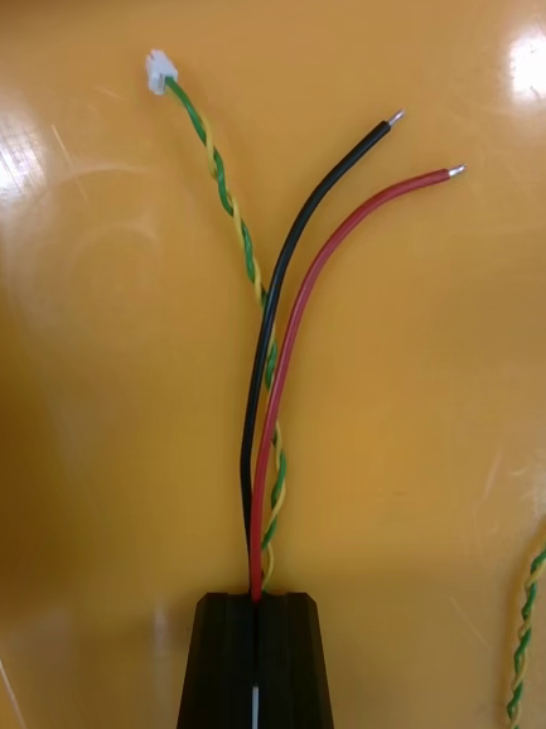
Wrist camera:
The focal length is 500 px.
**Question:** Measure how far the surface at x=295, y=323 and the surface at x=247, y=608 are from each other. Answer in metres. Reply in plain English.
**Answer:** In the real scene, the surface at x=295, y=323 and the surface at x=247, y=608 are separated by 0.056 metres, point to point.

**Question:** Measure how far the surface at x=467, y=650 and the surface at x=491, y=289 are from each other. Answer in metres. Reply in plain English.
**Answer:** In the real scene, the surface at x=467, y=650 and the surface at x=491, y=289 are separated by 0.074 metres, point to point.

**Question:** Measure how far the surface at x=183, y=124 and the surface at x=281, y=554 are from each other. Answer in metres. Reply in plain English.
**Answer:** In the real scene, the surface at x=183, y=124 and the surface at x=281, y=554 are separated by 0.080 metres, point to point.

**Question:** How far is the surface at x=247, y=608 from where the picture was taken? Answer in metres. Reply in plain English.
**Answer:** Measured from the camera, the surface at x=247, y=608 is 0.096 metres away.

